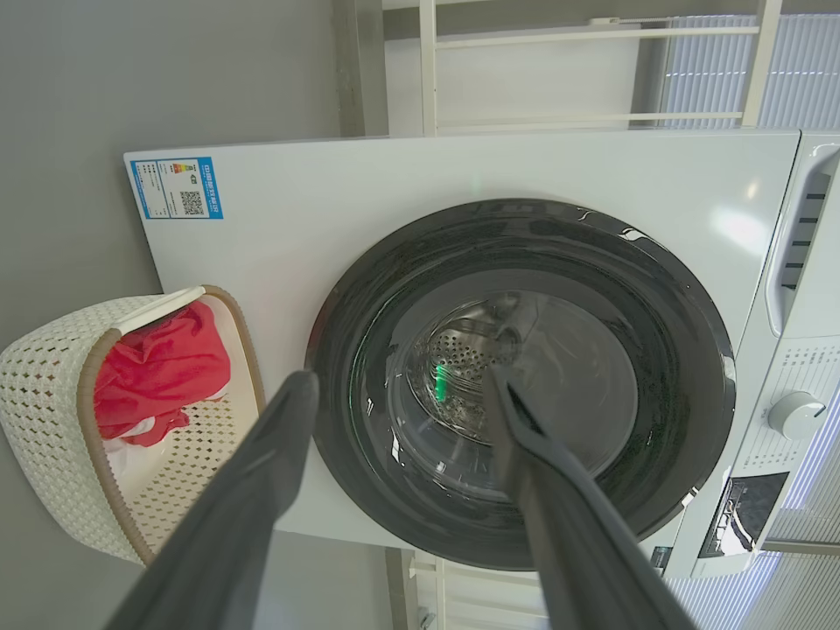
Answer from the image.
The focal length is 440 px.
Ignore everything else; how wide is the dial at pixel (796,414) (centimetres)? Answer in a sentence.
The true width of the dial at pixel (796,414) is 5.0 cm.

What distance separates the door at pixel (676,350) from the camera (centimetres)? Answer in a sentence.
The camera is separated from the door at pixel (676,350) by 40.7 cm.

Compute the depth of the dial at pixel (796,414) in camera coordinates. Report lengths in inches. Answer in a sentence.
The dial at pixel (796,414) appears at a camera distance of 17.0 in.

